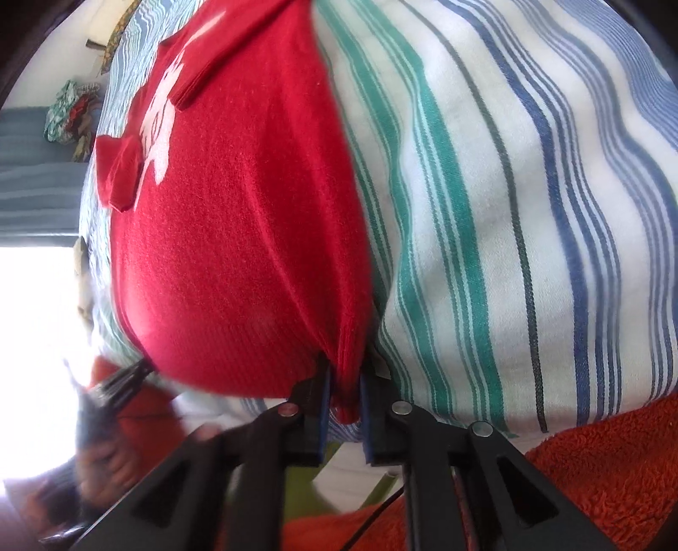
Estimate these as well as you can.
If I'm looking through this camera, how far away is the spot at pixel (324, 282) (cm)?
10.7

If I'm looking through this camera, how far away is the spot at pixel (379, 75) (cm)?
8.0

If I'm looking through this camera, how far away is the spot at pixel (288, 89) (cm)?
9.8

If I'm looking through this camera, how far away is the spot at pixel (290, 260) (cm)?
10.9

